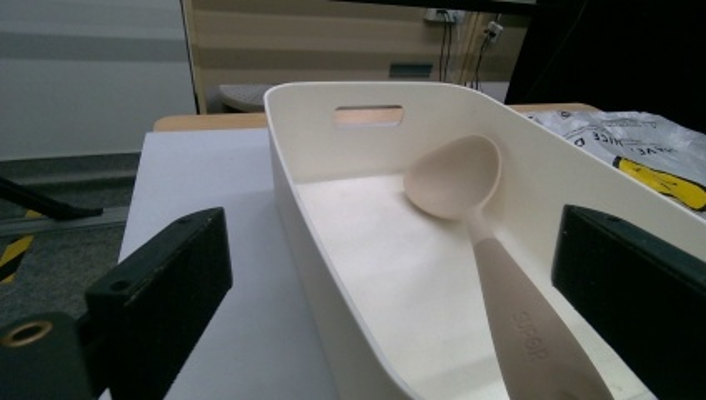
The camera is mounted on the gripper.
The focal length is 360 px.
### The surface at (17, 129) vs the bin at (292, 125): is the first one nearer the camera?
no

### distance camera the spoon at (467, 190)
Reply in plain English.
About 311 millimetres.

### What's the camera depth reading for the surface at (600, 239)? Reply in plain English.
It's about 81 millimetres away.

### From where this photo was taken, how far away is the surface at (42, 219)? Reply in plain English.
Around 1120 millimetres.

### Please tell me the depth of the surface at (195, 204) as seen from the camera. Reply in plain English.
Looks like 299 millimetres.

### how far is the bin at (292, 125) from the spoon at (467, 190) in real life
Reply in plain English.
My estimate is 159 millimetres.

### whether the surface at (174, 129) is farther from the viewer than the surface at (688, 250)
yes

